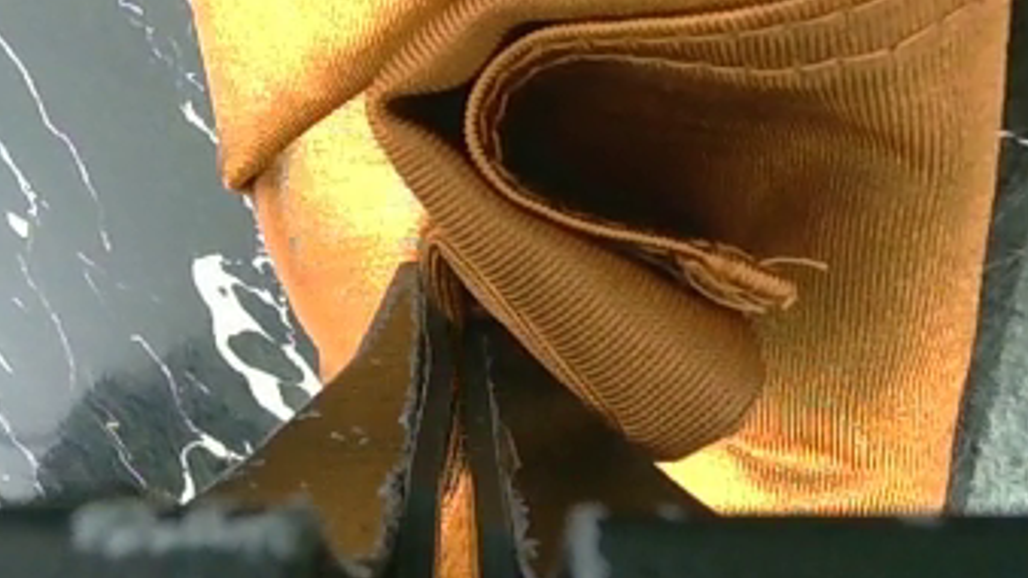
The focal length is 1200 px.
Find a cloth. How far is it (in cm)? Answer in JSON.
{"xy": [603, 16], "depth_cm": 9.1}
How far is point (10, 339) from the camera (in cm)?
26.7
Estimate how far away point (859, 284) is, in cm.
10.3
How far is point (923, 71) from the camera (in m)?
0.088
